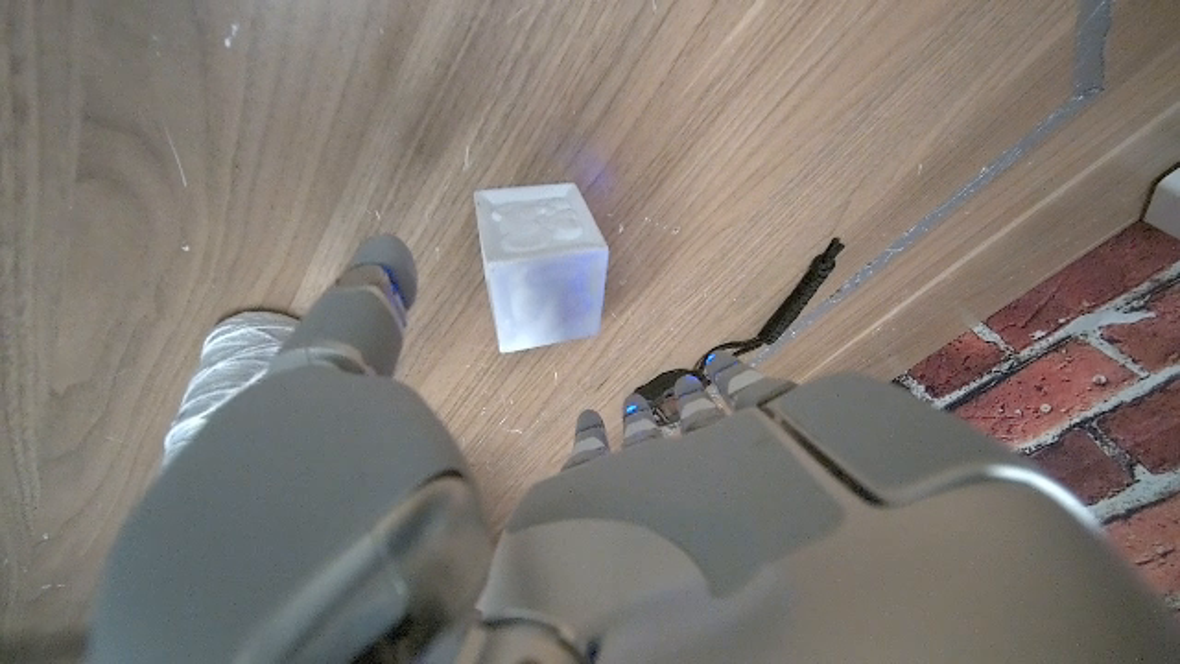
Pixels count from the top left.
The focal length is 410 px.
Input: Let's figure out how wide the white cube is.
A) 0.026 m
B) 0.098 m
C) 0.191 m
D) 0.050 m
Output: D
